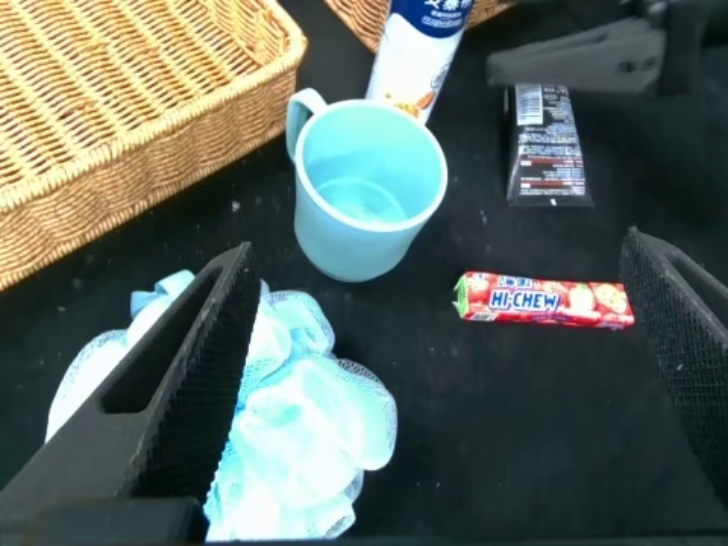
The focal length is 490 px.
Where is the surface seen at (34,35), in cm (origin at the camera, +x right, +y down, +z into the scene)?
(-21.9, -15.9, 34.1)

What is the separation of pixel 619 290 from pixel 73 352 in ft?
1.139

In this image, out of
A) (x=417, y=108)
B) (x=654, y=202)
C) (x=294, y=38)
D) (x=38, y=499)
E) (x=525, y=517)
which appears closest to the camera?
(x=38, y=499)

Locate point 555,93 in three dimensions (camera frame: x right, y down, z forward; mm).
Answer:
(150, -141, 371)

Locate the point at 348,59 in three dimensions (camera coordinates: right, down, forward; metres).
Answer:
(-0.012, -0.172, 0.395)

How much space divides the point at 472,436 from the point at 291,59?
0.837 ft

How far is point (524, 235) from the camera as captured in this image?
36.1 centimetres

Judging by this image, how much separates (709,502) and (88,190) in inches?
16.64

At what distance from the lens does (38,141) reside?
12.36 inches

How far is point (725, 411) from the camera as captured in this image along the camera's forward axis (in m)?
0.079

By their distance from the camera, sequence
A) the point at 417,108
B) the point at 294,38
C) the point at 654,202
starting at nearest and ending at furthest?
the point at 294,38
the point at 417,108
the point at 654,202

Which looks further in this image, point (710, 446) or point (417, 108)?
point (417, 108)

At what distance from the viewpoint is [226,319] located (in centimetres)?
9.8

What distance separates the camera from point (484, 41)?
0.432 metres

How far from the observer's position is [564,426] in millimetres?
308

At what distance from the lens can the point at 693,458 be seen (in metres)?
0.314

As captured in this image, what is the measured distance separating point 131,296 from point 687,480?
365 mm

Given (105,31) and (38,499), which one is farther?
(105,31)

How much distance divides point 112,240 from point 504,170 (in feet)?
0.920

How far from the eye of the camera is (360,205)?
32.7 centimetres

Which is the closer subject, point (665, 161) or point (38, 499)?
point (38, 499)

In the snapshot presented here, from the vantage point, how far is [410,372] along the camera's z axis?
0.306m

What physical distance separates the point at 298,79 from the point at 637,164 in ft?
0.967
